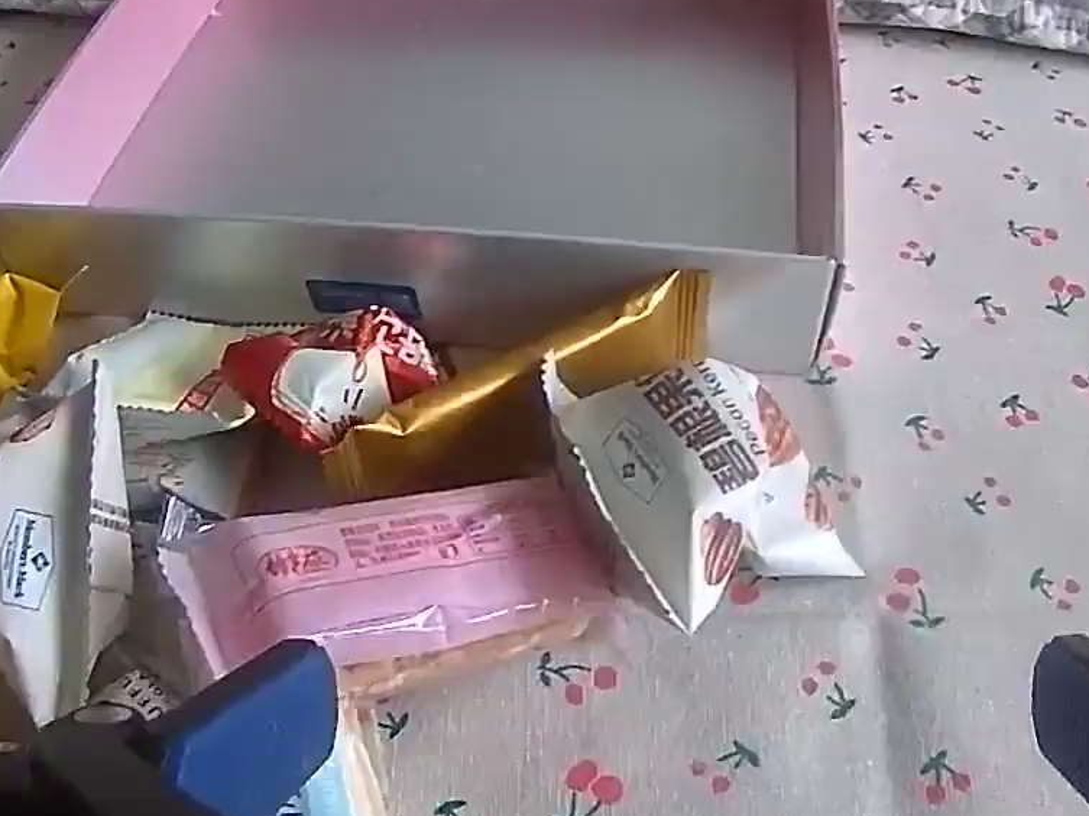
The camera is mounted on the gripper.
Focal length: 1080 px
The pink wafer packet at (415,591) is not as close as the white packet at (696,466) to which side edge of the photo, right or left?
A) left
B) right
-> B
With left and right reversed by mistake, which of the white packet at (696,466) or the pink wafer packet at (415,591) would be picked as 'the one on the right'?
A) the pink wafer packet
B) the white packet
-> A
